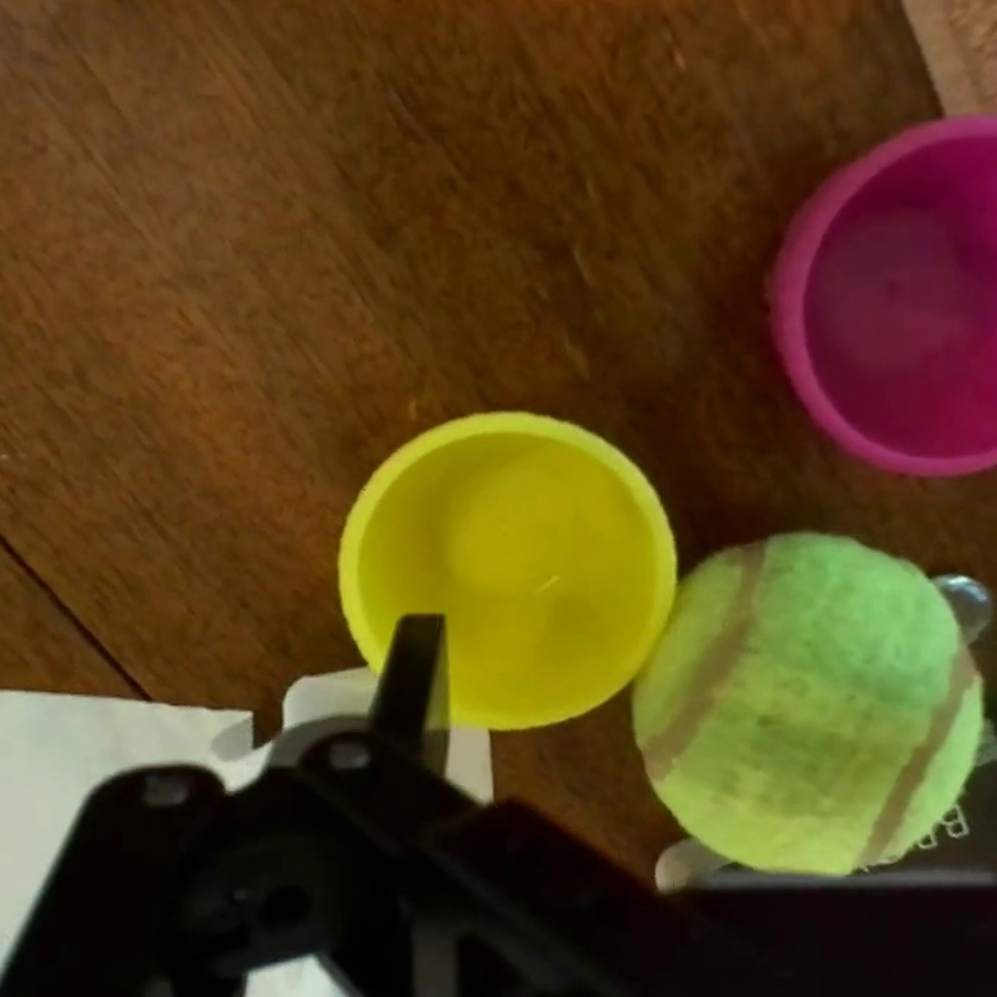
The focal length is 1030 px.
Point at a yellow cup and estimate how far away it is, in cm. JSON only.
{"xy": [530, 547], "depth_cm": 21.2}
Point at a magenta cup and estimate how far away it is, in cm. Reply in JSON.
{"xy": [954, 296], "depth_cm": 20.1}
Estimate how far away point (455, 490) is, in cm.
20.4
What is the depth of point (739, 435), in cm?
21.1
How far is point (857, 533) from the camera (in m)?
0.220
